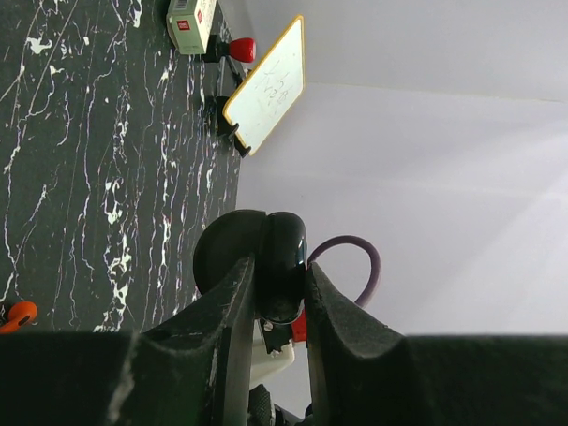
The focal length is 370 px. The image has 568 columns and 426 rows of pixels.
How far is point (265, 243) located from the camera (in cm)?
14.3

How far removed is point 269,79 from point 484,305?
26.93 inches

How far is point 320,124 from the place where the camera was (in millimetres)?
922

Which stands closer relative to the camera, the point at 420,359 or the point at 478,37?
the point at 420,359

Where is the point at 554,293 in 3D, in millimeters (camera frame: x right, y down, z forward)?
(614, 183, 822)

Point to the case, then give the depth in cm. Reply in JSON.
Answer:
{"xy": [283, 258], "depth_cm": 14.2}

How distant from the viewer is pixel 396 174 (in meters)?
0.889

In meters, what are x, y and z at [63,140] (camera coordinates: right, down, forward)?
(-0.160, -0.052, 0.265)

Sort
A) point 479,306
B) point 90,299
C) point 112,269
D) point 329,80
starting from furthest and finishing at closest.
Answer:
point 329,80
point 479,306
point 112,269
point 90,299

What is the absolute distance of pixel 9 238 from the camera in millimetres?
223

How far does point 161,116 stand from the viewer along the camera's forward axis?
42.8cm

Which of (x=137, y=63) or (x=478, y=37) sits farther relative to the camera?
(x=478, y=37)

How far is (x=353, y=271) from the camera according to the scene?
0.867 meters

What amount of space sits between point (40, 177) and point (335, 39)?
662 millimetres

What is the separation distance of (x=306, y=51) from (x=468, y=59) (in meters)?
0.342

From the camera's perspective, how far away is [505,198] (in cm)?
86.0

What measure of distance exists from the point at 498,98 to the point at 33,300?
1.013 m

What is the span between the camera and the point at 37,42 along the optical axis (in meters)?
0.235
